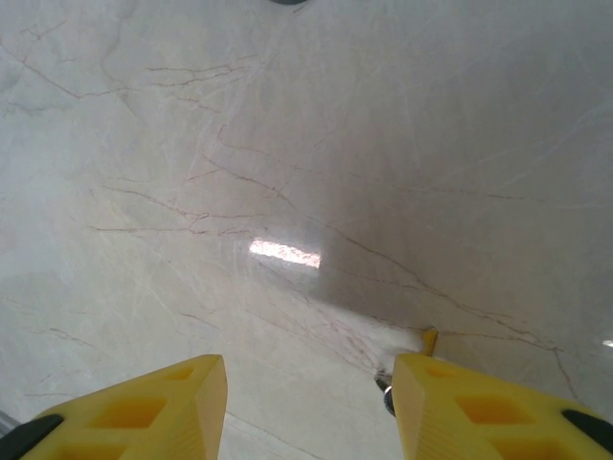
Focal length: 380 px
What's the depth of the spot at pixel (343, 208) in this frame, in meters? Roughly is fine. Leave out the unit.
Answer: 0.10
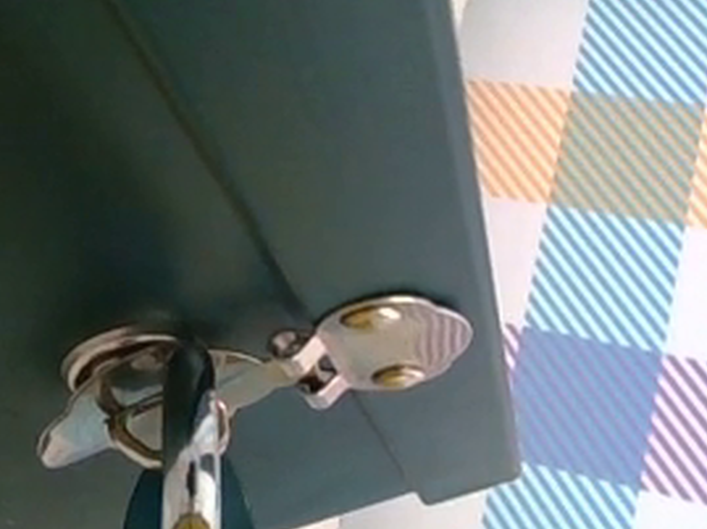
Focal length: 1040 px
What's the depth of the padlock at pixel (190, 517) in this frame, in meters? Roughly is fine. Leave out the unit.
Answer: 0.08
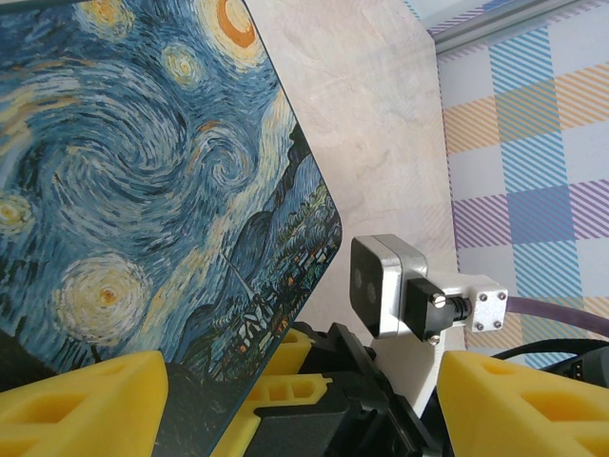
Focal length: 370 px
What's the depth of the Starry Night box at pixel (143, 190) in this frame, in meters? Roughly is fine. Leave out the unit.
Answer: 0.10
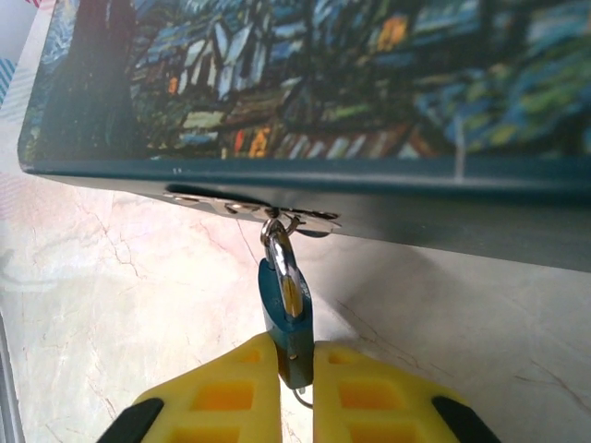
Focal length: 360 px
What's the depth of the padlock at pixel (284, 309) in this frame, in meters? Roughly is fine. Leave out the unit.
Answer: 0.08
